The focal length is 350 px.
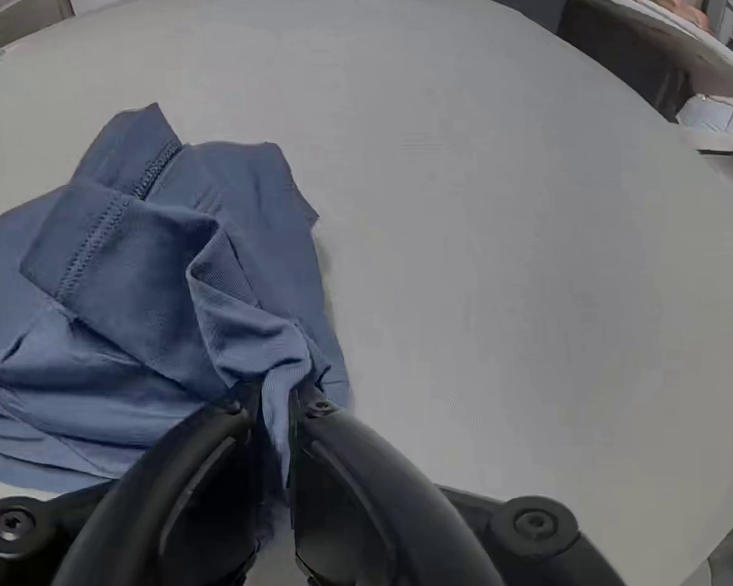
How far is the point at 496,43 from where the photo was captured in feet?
1.22

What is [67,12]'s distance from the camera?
4.140 feet

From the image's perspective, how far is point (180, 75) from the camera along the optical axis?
283 millimetres

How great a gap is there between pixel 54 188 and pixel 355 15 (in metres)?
0.46

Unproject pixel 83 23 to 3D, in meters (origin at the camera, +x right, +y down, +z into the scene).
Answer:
(-0.748, -0.728, 0.540)

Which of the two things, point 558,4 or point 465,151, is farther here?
point 558,4

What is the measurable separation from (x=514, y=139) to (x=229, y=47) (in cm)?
33.7

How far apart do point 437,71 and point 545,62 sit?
18.2 cm

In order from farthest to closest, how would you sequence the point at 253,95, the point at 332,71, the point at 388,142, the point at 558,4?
the point at 558,4 → the point at 332,71 → the point at 253,95 → the point at 388,142

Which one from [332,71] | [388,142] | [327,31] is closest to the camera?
[388,142]

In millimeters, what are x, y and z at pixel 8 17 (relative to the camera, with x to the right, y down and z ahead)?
(-1970, -1526, 796)

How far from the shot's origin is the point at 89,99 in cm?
25.9

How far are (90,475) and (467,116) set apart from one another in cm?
32.3

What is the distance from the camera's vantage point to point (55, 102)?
0.26 metres

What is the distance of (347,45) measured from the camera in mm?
328

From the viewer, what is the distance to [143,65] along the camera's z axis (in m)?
0.30

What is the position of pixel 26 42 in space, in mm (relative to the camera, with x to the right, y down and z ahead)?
(-1055, -778, 540)

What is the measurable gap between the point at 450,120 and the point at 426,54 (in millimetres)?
145

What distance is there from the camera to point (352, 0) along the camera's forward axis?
468 millimetres

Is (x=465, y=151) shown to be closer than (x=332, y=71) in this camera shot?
Yes

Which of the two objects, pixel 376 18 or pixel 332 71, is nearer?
pixel 332 71

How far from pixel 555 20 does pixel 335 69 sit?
5.619 ft

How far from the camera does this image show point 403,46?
1.095 ft
